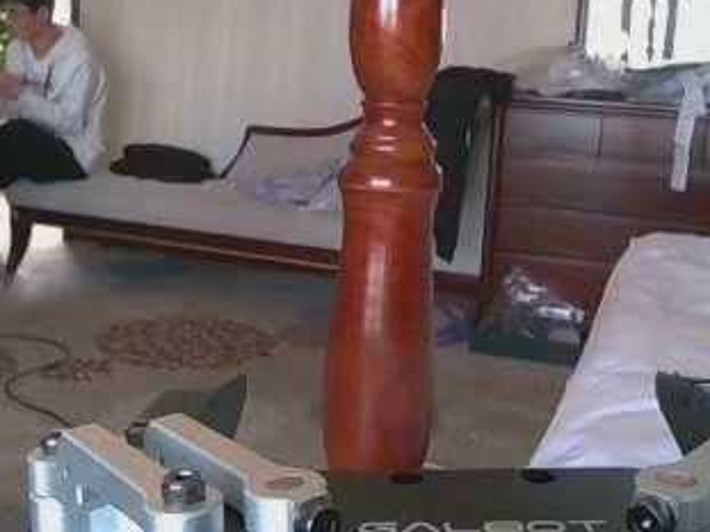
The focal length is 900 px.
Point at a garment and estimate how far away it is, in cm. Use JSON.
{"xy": [65, 83], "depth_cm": 369.6}
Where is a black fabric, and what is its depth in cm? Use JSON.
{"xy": [460, 87], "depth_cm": 305.6}
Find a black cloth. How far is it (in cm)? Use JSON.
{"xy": [14, 151], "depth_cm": 351.3}
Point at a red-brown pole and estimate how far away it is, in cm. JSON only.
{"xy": [380, 357], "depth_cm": 76.0}
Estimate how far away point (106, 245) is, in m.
4.289
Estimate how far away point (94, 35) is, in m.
4.381
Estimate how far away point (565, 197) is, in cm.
330.5
